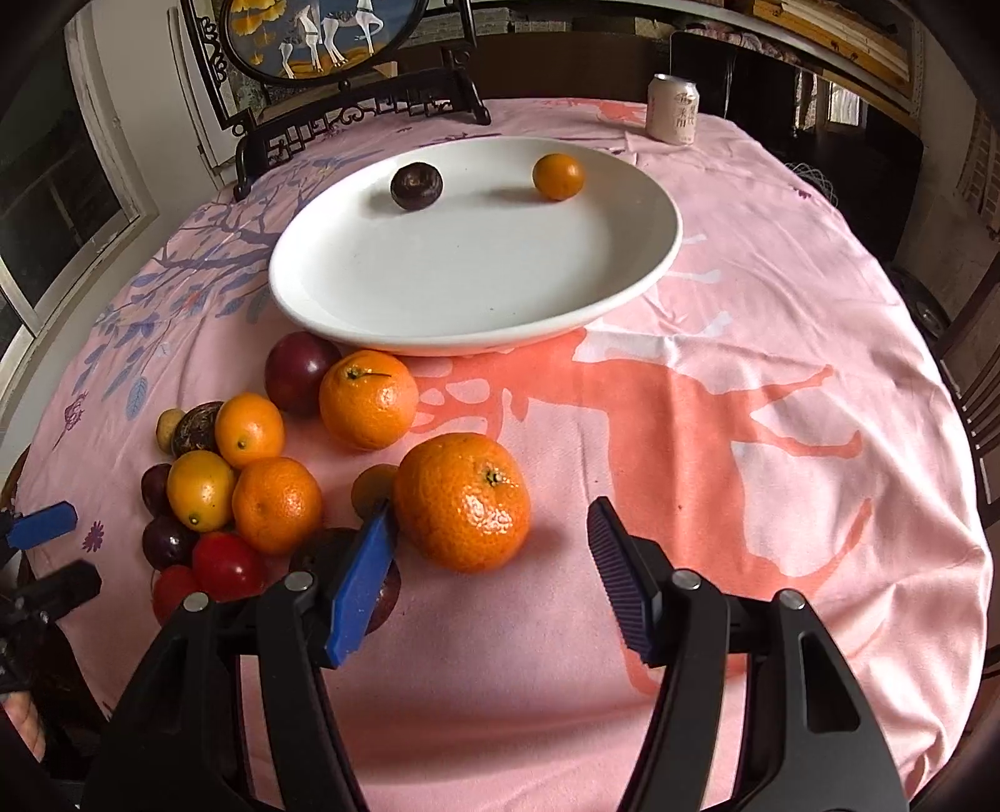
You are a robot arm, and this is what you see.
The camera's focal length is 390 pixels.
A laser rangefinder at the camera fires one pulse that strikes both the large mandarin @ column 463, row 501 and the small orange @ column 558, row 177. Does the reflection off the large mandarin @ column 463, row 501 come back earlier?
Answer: yes
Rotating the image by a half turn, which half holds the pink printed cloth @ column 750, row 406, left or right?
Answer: left
